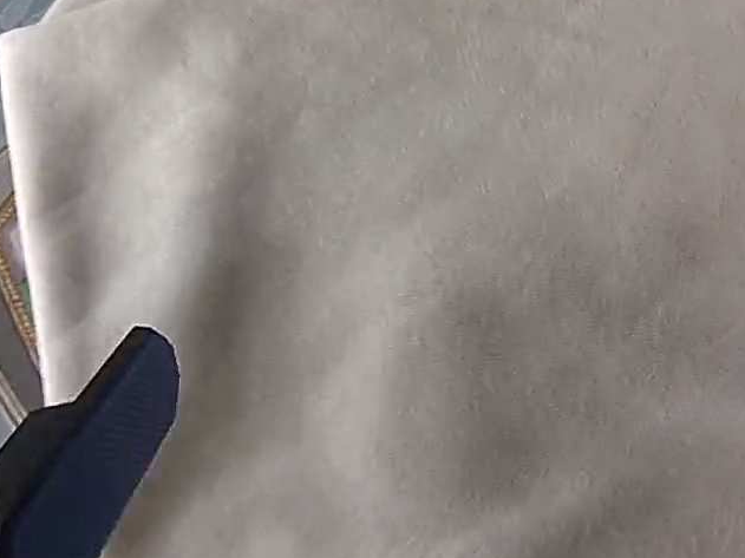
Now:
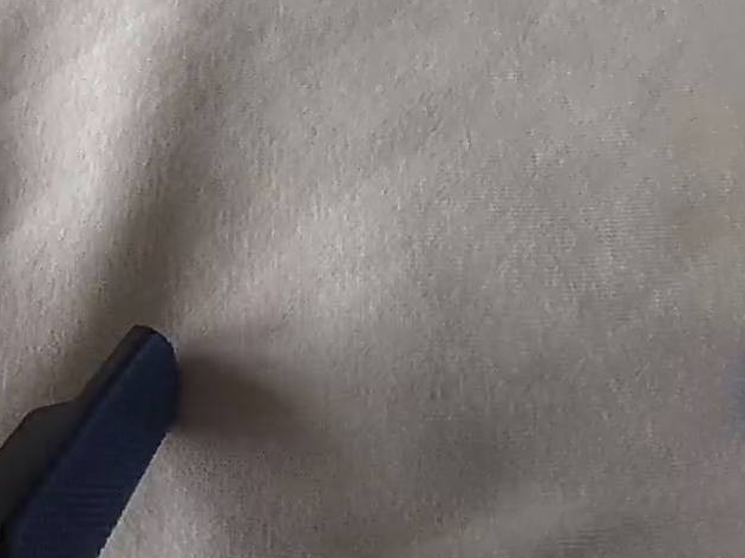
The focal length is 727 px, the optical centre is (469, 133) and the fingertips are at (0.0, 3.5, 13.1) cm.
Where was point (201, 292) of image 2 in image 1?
[267, 338]
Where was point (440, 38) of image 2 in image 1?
[453, 99]
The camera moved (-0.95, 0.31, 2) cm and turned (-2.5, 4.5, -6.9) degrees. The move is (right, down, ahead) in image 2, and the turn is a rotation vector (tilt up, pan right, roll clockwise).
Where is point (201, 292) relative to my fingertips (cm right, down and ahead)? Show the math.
Same point in image 1: (267, 338)
Lens distortion: too large to triangulate
Depth ≈ 11.5 cm
Right of the camera ≈ -4.5 cm
Down from the camera ≈ 2.7 cm
Offset = (right, down, depth) - fingertips = (-4.5, 2.7, 11.5) - (0.0, 3.5, 13.1) = (-4.5, -0.8, -1.6) cm
Would the fingertips close on that exact spot? maybe
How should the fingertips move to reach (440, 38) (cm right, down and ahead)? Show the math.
Same point in image 1: (453, 99)
Lens distortion: small
Without the rotation = (453, 99) rotated by (2.5, -4.5, 6.9) degrees = (402, 62)
Disparity in x = 402 - 440 = -38 px
Pixels from centre = 402 - 469 = -67 px
Depth = (focal length * move right - pixels from centre * move ahead) / disparity = (727 * (-0.95) - (-67) * 2) / (-38) = (-690.65 - (-134)) / (-38) = -556.65 / (-38) = 14.6 cm
Right of the camera = (x - centre x) * depth / focal length = (440 - 469) * 14.6 / 727 = -0.6 cm
Down from the camera = (y - centre y) * depth / focal length = (38 - 133) * 14.6 / 727 = -1.9 cm
Offset = (right, down, depth) - fingertips = (-0.6, -1.9, 14.6) - (0.0, 3.5, 13.1) = (-0.6, -5.4, 1.5) cm
Would the fingertips close on that exact spot? no
